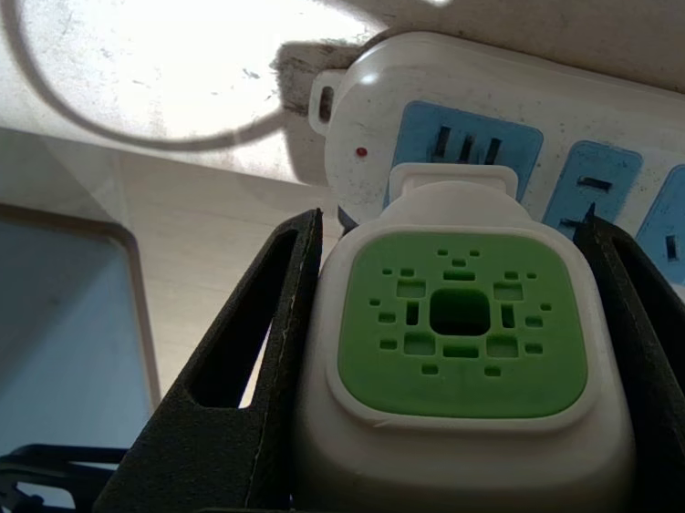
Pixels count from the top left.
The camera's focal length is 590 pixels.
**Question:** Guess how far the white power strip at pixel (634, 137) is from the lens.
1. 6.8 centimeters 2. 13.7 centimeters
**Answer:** 2

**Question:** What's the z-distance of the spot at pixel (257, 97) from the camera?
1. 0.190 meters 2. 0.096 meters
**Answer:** 1

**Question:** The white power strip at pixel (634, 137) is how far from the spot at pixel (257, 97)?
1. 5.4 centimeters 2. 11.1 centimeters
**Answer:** 2

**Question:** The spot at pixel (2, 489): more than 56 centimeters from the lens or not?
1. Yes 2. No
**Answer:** 2

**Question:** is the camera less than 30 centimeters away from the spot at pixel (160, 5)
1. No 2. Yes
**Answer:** 2

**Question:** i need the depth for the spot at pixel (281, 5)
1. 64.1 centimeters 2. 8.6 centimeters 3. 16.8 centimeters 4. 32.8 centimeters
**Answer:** 3

